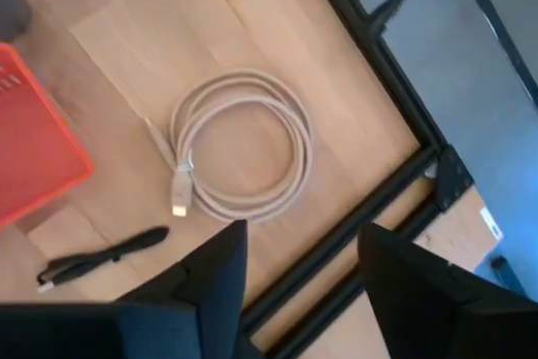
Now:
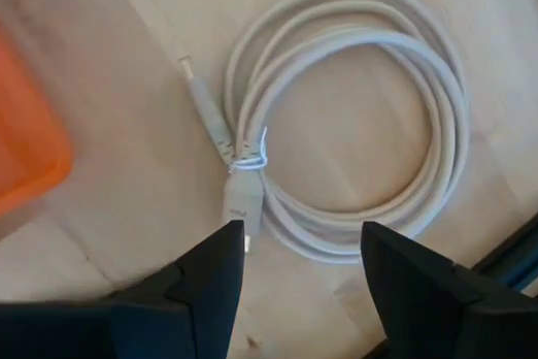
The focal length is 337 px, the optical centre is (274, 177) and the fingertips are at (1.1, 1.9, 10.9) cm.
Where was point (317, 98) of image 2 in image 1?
[222, 130]
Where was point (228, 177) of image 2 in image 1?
[173, 176]
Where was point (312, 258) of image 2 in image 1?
[227, 222]
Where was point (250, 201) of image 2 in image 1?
[186, 188]
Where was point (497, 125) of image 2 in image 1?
[336, 141]
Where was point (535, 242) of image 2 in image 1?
[366, 206]
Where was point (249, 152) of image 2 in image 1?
[183, 162]
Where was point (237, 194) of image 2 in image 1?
[178, 185]
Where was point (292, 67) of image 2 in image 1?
[206, 115]
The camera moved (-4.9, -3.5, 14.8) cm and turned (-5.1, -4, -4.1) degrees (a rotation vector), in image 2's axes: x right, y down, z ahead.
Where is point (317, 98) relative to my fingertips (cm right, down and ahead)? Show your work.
In image 1: (222, 130)
Lens distortion: small
Corrected for the turn = (222, 130) rotated by (5.1, 4, 4.1) degrees = (250, 97)
Shift in x = 250 - 317 = -67 px
Pixels from centre = 250 - 274 = -24 px
Depth = (focal length * move right - pixels from centre * move ahead) / shift = (337 * (-4.9) - (-24) * 14.8) / (-67) = (-1651.3 - (-355.2)) / (-67) = -1296.1 / (-67) = 19.3 cm
Right of the camera = (x - centre x) * depth / focal length = (317 - 274) * 19.3 / 337 = 2.5 cm
Down from the camera = (y - centre y) * depth / focal length = (98 - 177) * 19.3 / 337 = -4.5 cm
Offset = (right, down, depth) - fingertips = (2.5, -4.5, 19.3) - (1.1, 1.9, 10.9) = (1.4, -6.4, 8.4) cm
Would the fingertips close on that exact spot? no
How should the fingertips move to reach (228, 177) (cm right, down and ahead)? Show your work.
In image 1: (173, 176)
Lens distortion: small
Corrected for the turn = (173, 176) rotated by (5.1, 4, 4.1) degrees = (199, 140)
Shift in y = 140 - 177 = -37 px
Pixels from centre = 140 - 177 = -37 px
Depth = (focal length * move down - pixels from centre * move ahead) / shift = (337 * (-3.5) - (-37) * 14.8) / (-37) = (-1179.5 - (-547.6)) / (-37) = -631.9 / (-37) = 17.1 cm
Right of the camera = (x - centre x) * depth / focal length = (228 - 274) * 17.1 / 337 = -2.3 cm
Down from the camera = (y - centre y) * depth / focal length = (177 - 177) * 17.1 / 337 = 0.0 cm
Offset = (right, down, depth) - fingertips = (-2.3, 0.0, 17.1) - (1.1, 1.9, 10.9) = (-3.4, -1.9, 6.2) cm
Would the fingertips close on that exact spot? no
